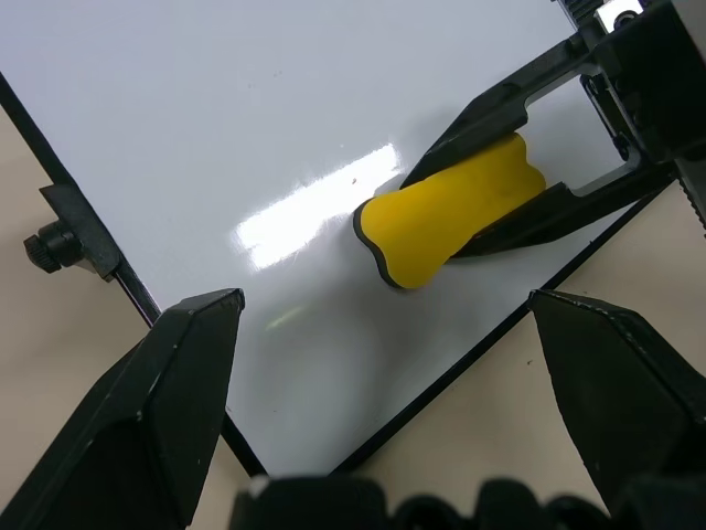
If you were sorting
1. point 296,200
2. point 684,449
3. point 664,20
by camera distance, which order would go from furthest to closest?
point 296,200, point 664,20, point 684,449

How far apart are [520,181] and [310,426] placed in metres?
0.105

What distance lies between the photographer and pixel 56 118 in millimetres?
120

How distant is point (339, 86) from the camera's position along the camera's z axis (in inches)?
6.20

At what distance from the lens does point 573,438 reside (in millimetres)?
84

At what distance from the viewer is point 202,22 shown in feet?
0.466

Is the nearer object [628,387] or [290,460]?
[628,387]

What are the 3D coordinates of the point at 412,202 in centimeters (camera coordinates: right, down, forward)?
(1.9, -2.1, 13.8)

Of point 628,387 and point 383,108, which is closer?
point 628,387

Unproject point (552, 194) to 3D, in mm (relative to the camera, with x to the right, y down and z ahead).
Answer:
(62, -22, 133)

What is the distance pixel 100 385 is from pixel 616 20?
0.506 feet

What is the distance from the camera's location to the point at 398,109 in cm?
16.5

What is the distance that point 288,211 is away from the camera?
0.142 metres

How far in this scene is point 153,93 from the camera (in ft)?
0.431

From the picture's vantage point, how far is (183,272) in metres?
0.125

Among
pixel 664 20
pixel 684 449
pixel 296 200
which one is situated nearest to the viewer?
pixel 684 449

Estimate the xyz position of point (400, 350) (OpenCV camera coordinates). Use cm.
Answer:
(1.7, 2.8, 14.7)

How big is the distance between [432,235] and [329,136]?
51 millimetres

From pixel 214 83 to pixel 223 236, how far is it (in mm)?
51

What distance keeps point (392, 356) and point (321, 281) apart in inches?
1.36

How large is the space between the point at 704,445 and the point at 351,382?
9.4 centimetres

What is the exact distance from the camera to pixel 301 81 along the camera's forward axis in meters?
0.152

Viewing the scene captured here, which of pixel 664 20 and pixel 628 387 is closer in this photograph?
pixel 628 387
